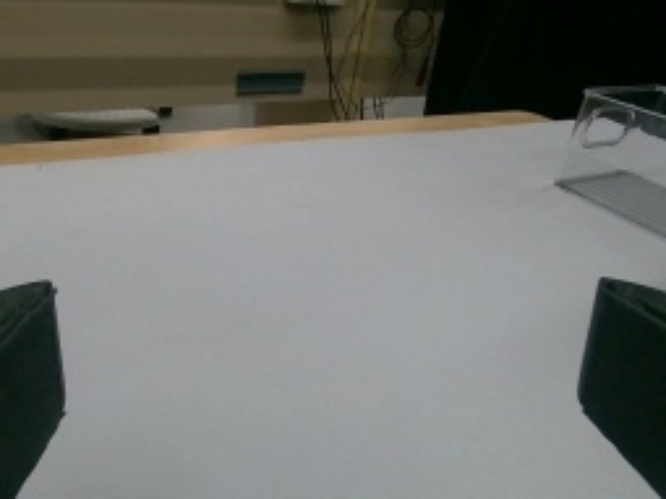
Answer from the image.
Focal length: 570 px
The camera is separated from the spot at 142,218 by 31.6 cm.
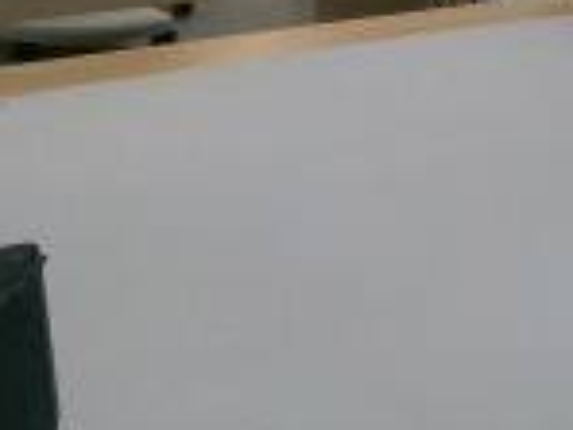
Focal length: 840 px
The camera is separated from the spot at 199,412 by 21.5 cm.
